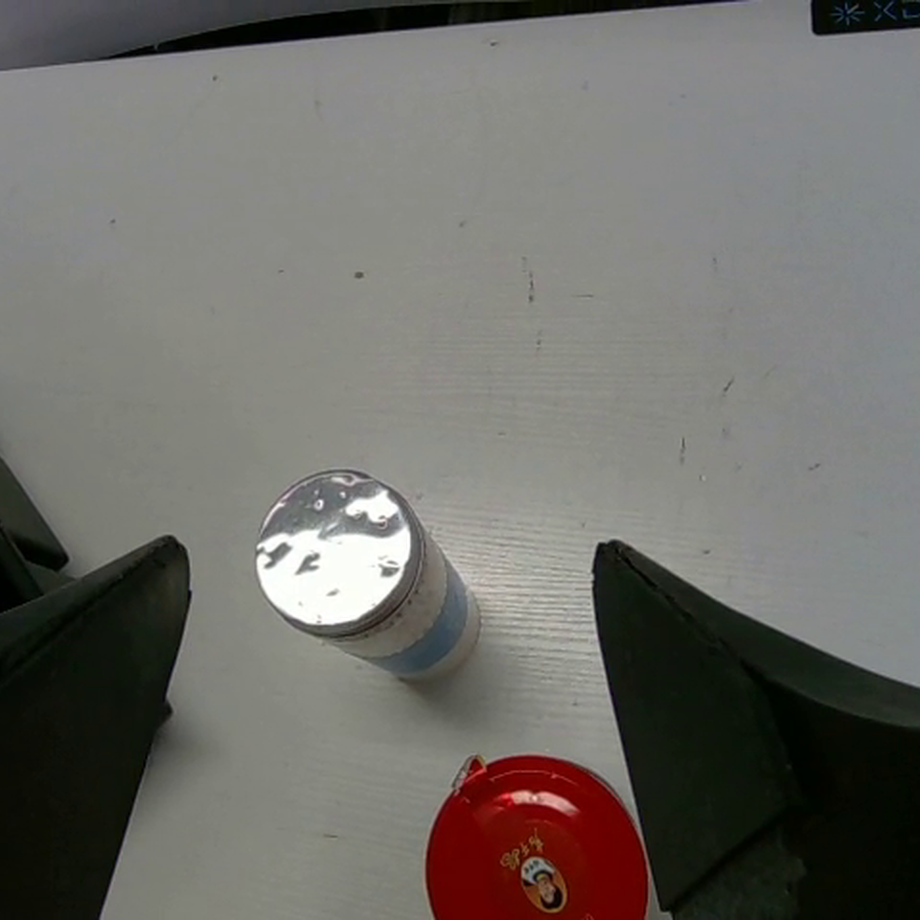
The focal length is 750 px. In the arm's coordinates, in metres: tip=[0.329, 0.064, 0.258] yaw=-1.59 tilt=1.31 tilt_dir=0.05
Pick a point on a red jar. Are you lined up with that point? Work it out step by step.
Red jar: at (537, 863)
Where the gripper would land if it went straight down: (523, 702)
Offset right in the image ≈ 0.016 m
Offset up in the image ≈ -0.062 m
Image right, in the arm's axes = (cos(yaw), sin(yaw)) = (cos(-1.59), sin(-1.59)) = (-0.019, -1.000)
Image up, in the arm's axes = (-sin(yaw), cos(yaw)) = (1.000, -0.019)
Move = offset right × image right + offset up × image up = 0.016 × (-0.019, -1.000) + (-0.062) × (1.000, -0.019) = (-0.062, -0.015) m
New position = tip + move = (0.329, 0.064) + (-0.062, -0.015) = (0.267, 0.049) m
Length of the move = √((-0.062)² + (-0.015)²) = 0.064 m
Lined up (within 0.02 m)? 0.064 ≥ 0.02, so no
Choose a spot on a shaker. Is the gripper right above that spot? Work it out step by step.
Shaker: at (340, 552)
Where the gripper would land if it went straight down: (523, 702)
Offset right in the image ≈ -0.045 m
Offset up in the image ≈ 0.032 m
Image right, in the arm's axes = (cos(yaw), sin(yaw)) = (cos(-1.59), sin(-1.59)) = (-0.019, -1.000)
Image up, in the arm's axes = (-sin(yaw), cos(yaw)) = (1.000, -0.019)
Move = offset right × image right + offset up × image up = -0.045 × (-0.019, -1.000) + 0.032 × (1.000, -0.019) = (0.033, 0.044) m
New position = tip + move = (0.329, 0.064) + (0.033, 0.044) = (0.362, 0.108) m
Length of the move = √(0.033² + 0.044²) = 0.055 m
Lined up (within 0.02 m)? 0.055 ≥ 0.02, so no
